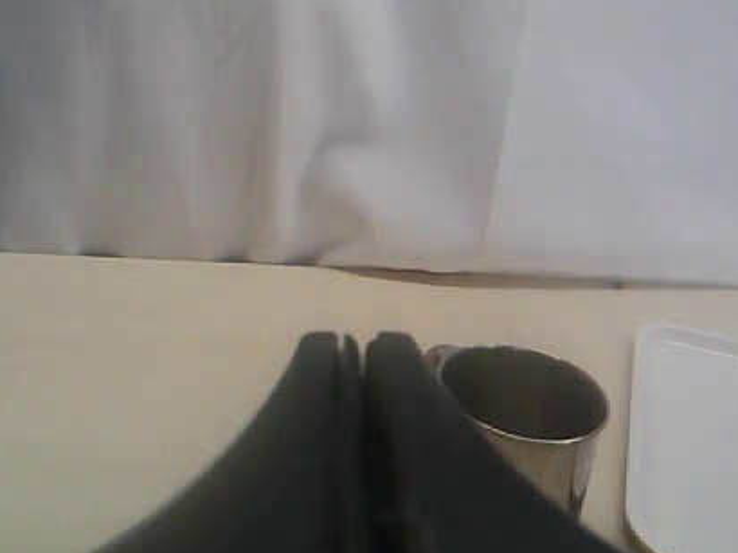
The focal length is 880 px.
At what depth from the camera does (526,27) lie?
63.8cm

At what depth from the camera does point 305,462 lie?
8.4 centimetres

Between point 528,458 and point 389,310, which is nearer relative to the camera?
point 528,458

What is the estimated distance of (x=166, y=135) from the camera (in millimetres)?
650

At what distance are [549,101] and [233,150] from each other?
0.242 m

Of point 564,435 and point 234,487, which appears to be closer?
point 234,487

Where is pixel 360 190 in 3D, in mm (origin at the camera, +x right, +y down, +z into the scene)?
(-6, -66, 674)

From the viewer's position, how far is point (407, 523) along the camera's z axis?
0.073 metres

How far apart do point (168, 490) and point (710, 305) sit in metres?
0.467

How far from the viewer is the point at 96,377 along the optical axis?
0.546m

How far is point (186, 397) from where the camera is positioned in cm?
53.8

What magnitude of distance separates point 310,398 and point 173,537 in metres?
0.029

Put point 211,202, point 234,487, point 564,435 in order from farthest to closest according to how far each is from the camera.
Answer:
1. point 211,202
2. point 564,435
3. point 234,487

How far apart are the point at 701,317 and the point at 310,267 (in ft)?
1.011

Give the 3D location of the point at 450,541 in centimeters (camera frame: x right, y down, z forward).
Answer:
(0.6, 2.0, 7.0)

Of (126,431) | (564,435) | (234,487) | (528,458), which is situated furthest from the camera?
(126,431)

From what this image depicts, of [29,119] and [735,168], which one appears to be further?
[735,168]

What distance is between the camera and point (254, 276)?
2.256ft

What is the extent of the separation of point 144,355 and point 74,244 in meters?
0.158

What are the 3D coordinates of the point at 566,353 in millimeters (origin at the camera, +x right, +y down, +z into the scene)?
(138, 54, 628)

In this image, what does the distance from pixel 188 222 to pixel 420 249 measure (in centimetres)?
18.2

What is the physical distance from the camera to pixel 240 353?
0.585m

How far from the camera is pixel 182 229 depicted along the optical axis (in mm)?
687
